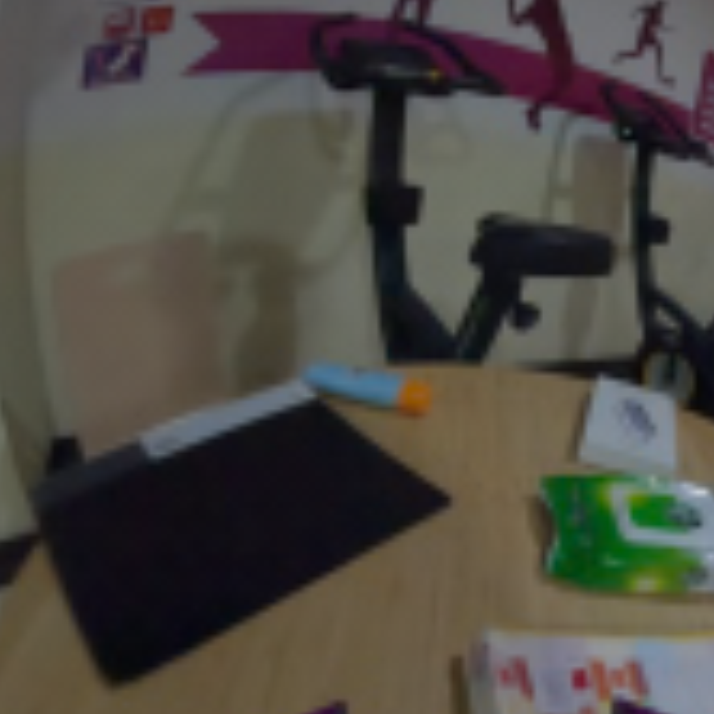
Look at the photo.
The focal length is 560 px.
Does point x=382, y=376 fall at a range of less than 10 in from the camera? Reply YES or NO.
NO.
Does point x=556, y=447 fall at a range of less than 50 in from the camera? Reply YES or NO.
YES.
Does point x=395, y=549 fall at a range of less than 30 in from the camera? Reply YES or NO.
YES.
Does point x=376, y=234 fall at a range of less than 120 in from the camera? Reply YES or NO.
YES.
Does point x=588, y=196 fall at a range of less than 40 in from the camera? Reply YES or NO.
NO.
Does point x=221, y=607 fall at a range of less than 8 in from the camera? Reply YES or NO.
NO.
